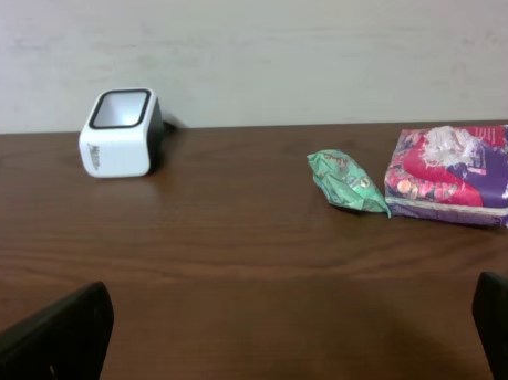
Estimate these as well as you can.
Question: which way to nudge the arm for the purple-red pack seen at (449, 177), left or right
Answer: Right.

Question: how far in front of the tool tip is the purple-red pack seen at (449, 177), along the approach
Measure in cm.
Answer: 25.7 cm.

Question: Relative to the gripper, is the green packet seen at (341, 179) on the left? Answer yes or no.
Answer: No.

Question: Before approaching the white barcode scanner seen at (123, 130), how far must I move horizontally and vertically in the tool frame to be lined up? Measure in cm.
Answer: 20.8 cm to the left, 6.1 cm down.

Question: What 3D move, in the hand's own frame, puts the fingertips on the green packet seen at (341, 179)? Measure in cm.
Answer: 6.0 cm to the right, 9.4 cm down, 29.0 cm forward.

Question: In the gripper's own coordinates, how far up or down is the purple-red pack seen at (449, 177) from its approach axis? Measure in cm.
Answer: 7.6 cm down.

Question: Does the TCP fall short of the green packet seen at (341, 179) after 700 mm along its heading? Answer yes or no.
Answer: No.

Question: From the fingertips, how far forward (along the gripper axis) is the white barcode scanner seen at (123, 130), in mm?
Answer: 364 mm.

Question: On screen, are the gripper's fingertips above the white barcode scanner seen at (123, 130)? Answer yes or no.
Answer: No.

